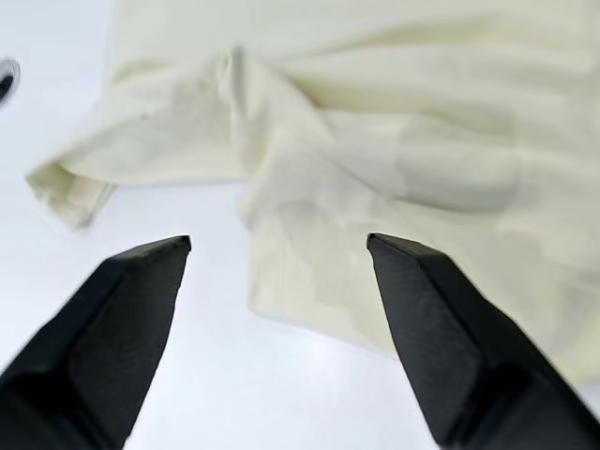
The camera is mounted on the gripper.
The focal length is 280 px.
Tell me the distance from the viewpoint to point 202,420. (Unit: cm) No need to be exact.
18 cm

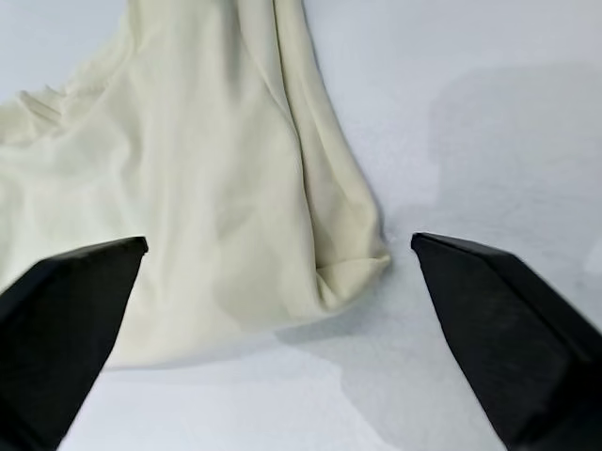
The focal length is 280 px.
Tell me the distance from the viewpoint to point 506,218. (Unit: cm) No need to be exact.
9 cm

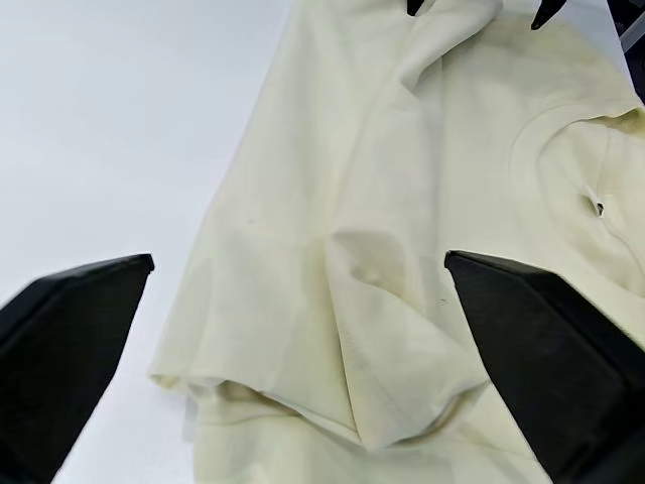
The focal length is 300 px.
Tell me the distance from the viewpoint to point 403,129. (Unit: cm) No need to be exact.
19 cm

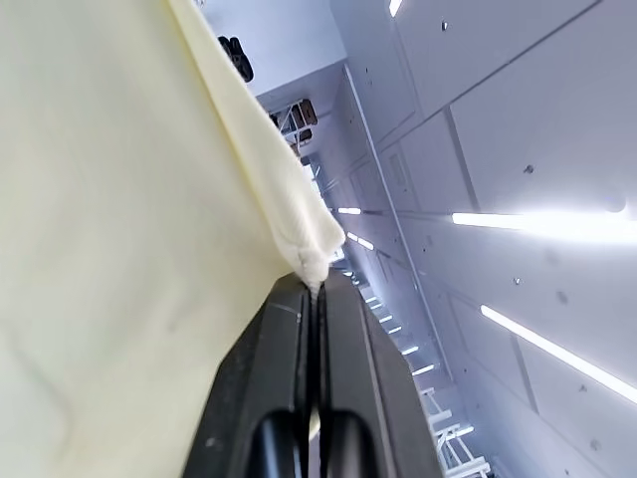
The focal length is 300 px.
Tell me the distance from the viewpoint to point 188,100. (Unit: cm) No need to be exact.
9 cm

